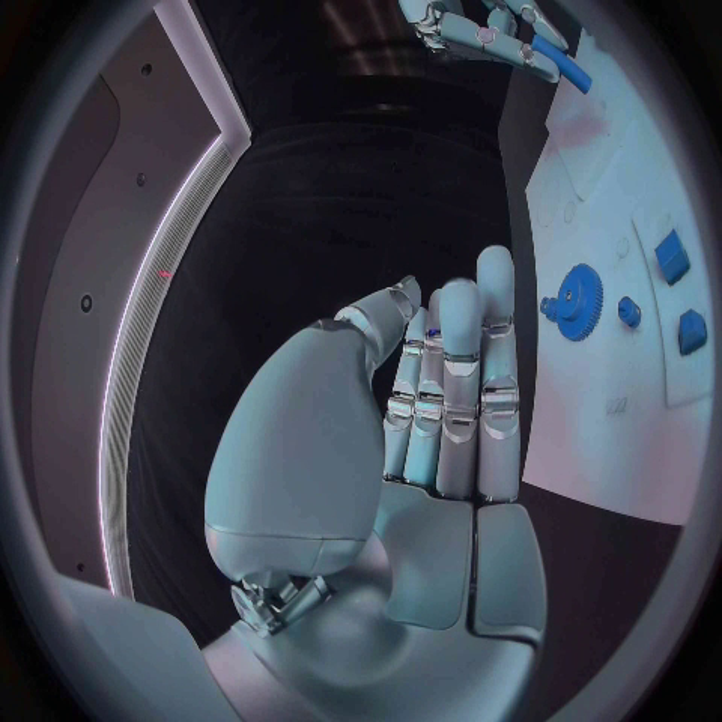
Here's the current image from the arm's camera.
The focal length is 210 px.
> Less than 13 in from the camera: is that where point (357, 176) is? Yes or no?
no
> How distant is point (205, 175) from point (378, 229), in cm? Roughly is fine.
124 cm
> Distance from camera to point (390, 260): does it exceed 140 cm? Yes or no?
no
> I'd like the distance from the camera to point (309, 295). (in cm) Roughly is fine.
71 cm
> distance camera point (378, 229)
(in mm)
726 mm
